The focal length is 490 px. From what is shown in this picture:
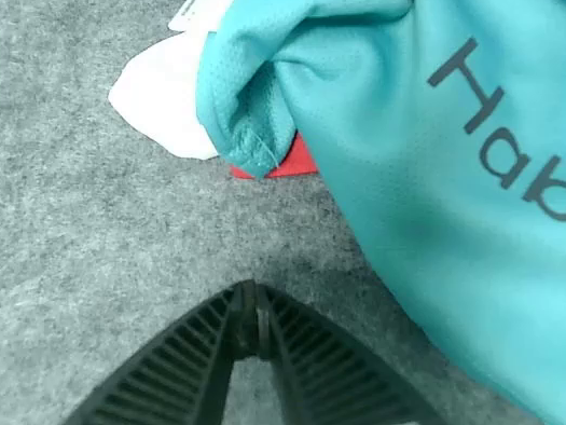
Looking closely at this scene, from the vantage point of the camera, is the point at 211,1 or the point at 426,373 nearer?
the point at 211,1

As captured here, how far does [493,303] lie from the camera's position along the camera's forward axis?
0.380 ft

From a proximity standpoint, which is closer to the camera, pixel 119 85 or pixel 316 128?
pixel 316 128

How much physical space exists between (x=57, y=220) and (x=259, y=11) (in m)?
0.10

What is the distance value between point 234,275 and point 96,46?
9.8 centimetres

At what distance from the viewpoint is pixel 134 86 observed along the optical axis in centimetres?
16.4

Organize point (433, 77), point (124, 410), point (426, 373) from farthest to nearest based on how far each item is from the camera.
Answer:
point (426, 373), point (433, 77), point (124, 410)

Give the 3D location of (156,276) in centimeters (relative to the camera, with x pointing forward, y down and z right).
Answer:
(15.7, 2.1, -4.1)

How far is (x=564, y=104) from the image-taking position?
12.0cm

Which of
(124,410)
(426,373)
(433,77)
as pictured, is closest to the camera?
(124,410)

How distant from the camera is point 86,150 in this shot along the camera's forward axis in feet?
0.55

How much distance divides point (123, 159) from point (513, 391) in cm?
13.6

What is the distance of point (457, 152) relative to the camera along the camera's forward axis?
4.39 inches

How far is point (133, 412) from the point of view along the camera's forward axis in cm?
8.3

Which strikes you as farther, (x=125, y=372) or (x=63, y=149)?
(x=63, y=149)

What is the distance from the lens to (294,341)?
0.340 ft

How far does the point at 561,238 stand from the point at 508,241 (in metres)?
0.01

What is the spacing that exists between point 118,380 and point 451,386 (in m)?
0.11

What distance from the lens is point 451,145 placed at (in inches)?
4.38

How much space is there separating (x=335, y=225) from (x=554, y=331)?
73mm

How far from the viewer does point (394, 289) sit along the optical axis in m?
0.13

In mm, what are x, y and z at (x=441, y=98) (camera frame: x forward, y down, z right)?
(111, -26, 36)

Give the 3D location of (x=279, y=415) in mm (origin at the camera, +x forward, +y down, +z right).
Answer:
(145, 60, -1)
